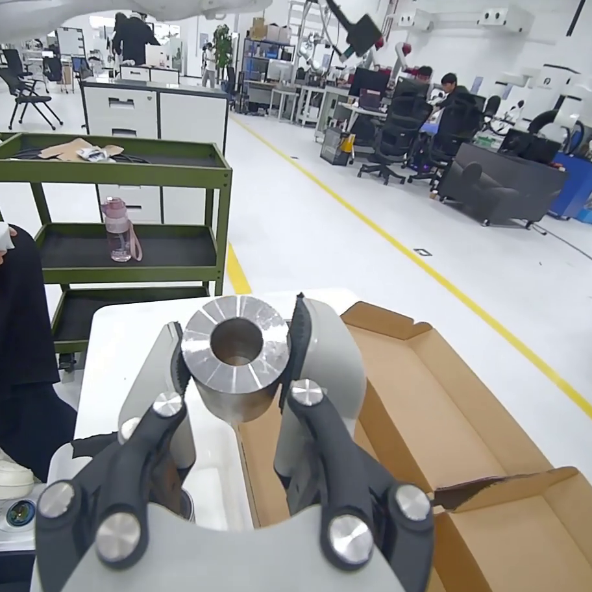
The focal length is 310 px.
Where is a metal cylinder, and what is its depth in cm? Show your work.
Pixel: (237, 385)
Opposite edges: (193, 378), (287, 334)
Size in the image = sqrt((287 - 193)^2 + (378 - 334)^2) = 104 px
Real size: about 3.6 cm
Distance from the camera = focal length * real size / size in the image = 310 * 3.6 / 104 = 10.7 cm
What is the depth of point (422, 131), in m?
3.642
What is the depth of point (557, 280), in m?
2.181
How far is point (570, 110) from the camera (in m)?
2.340
